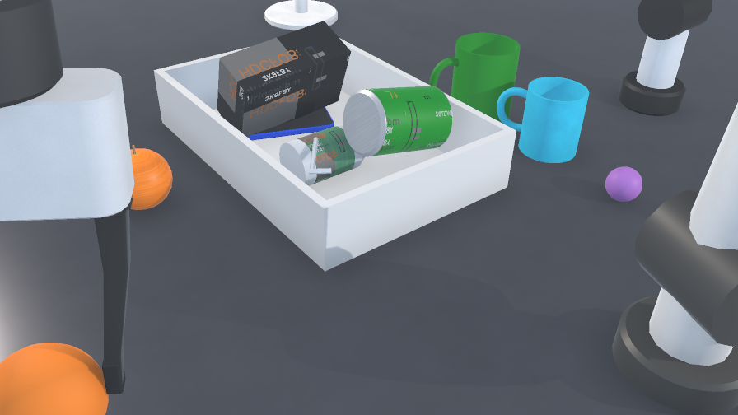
Q: What's the distance to the hex key at (313, 160) from the camera position? Answer in a sentence.
A: The distance between the lens and the hex key at (313, 160) is 74.4 centimeters.
Q: Next: the surface at (361, 253) or the mug at (548, 118), which is closer to the camera? Answer in a sentence.
A: Depth-wise, of the surface at (361, 253) and the mug at (548, 118), the nearer is the surface at (361, 253).
Q: what depth is the box at (282, 78) at
Answer in a sentence.
A: The box at (282, 78) sits 82.7 centimeters from the camera.
Q: Distance of the ball at (623, 184) from the lens? Answer in a sentence.
A: The distance between the camera and the ball at (623, 184) comes out to 77.1 centimeters.
Q: Straight-line distance, the ball at (623, 184) to the hex key at (313, 160)? Answer in a sentence.
A: The distance from the ball at (623, 184) to the hex key at (313, 160) is 34.4 centimeters.
Q: what's the real distance the mug at (548, 118) to the box at (282, 78)
Answer in a sentence.
A: Going straight from the mug at (548, 118) to the box at (282, 78) covers 32.2 centimeters.
Q: How far away from the viewer does the surface at (670, 398) sit? Answer in a sentence.
A: The distance from the camera to the surface at (670, 398) is 54.4 centimeters.
